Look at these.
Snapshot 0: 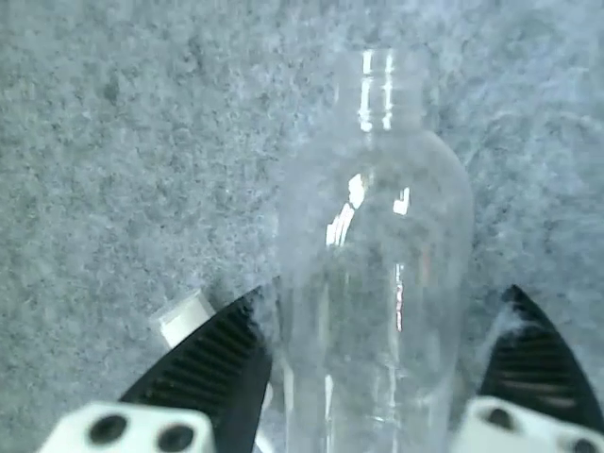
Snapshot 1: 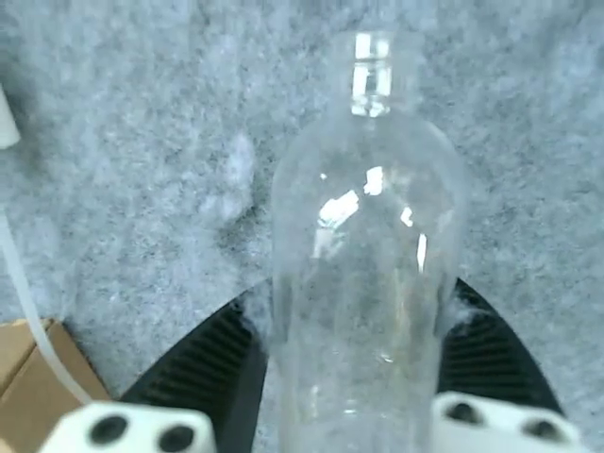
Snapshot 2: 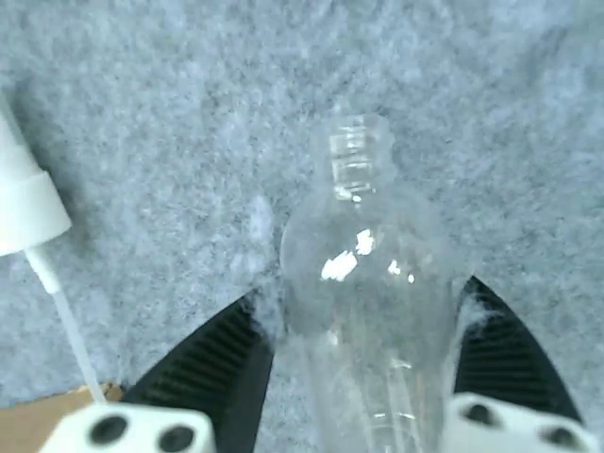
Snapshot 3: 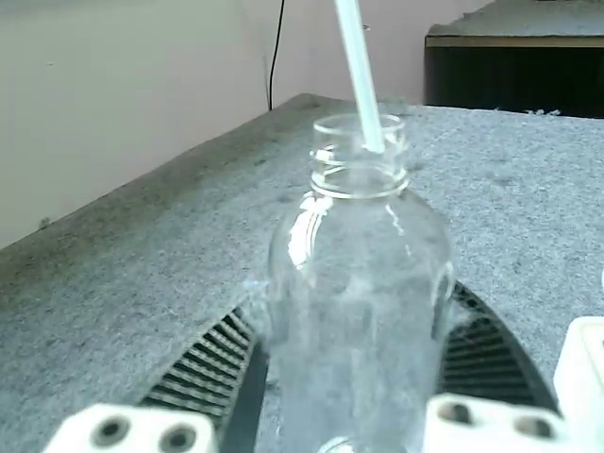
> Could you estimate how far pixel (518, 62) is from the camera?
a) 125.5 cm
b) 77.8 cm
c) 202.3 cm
a)
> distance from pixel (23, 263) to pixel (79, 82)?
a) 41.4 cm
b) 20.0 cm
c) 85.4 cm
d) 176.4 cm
b)
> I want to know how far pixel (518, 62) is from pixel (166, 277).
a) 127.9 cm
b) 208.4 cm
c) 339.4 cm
a)
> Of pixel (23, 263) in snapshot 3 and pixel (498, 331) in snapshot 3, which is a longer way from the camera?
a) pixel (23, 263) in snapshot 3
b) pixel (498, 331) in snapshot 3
a)
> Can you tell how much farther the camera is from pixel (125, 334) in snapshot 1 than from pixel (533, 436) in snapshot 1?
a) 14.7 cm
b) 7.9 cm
b)
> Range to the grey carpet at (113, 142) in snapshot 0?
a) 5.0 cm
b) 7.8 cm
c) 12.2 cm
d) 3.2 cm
c)
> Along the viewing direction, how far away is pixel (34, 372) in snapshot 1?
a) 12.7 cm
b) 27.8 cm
a)
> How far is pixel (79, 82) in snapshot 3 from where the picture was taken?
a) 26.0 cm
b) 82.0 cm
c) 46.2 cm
c)
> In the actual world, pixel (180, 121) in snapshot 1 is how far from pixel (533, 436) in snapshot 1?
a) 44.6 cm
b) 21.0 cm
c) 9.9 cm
c)
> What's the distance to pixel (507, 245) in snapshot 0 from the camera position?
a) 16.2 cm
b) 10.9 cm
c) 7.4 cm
b)
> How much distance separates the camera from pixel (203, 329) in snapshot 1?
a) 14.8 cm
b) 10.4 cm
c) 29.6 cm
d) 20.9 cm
b)
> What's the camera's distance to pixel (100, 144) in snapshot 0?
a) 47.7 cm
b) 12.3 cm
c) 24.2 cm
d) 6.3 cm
b)
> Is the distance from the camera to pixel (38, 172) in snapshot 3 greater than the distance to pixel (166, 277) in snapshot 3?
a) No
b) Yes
b)
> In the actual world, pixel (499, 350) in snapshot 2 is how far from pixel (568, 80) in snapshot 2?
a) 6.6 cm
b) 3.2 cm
a)
